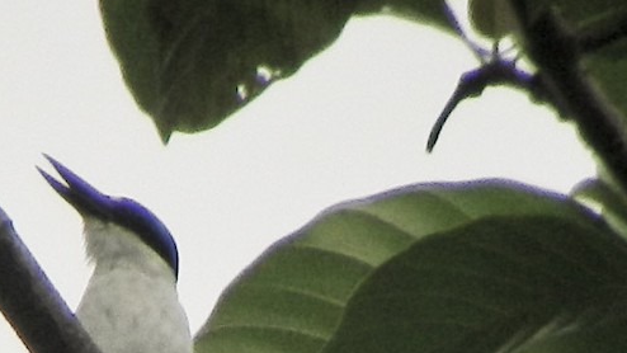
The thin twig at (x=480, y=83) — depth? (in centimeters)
119.0 centimeters
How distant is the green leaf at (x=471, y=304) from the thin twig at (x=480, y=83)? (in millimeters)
127 millimeters
